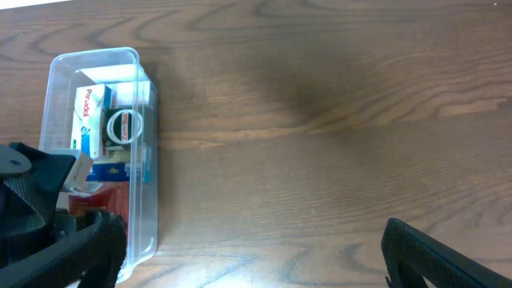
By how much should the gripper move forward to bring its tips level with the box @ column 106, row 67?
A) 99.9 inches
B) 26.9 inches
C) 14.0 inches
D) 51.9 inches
C) 14.0 inches
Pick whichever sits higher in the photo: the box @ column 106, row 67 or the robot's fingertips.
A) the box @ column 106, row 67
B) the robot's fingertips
A) the box @ column 106, row 67
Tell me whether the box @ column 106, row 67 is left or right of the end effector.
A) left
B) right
A) left
